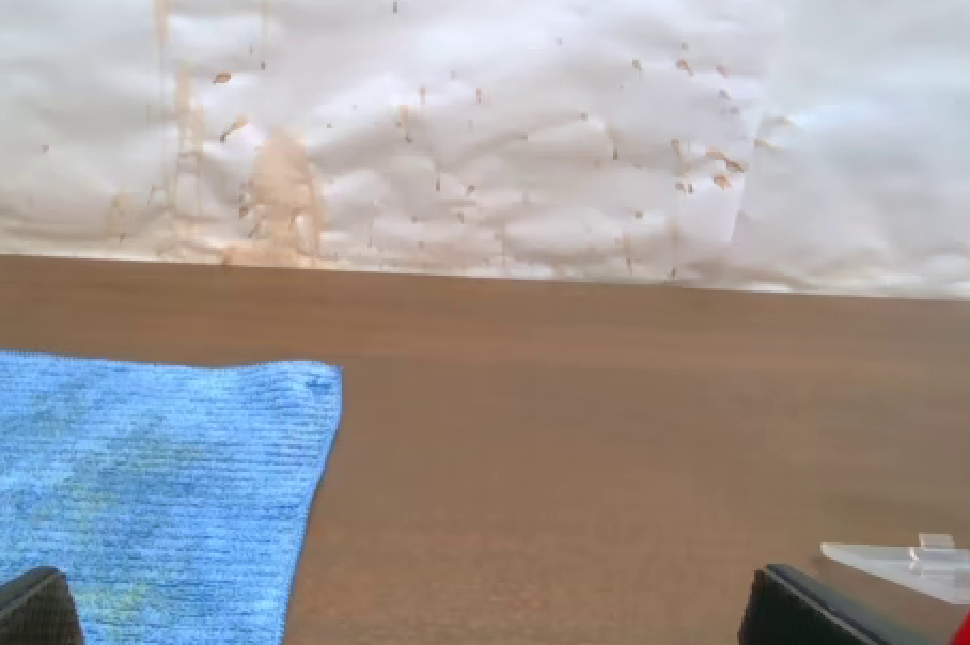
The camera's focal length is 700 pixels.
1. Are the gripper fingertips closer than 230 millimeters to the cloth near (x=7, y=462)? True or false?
false
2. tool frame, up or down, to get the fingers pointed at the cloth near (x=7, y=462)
down
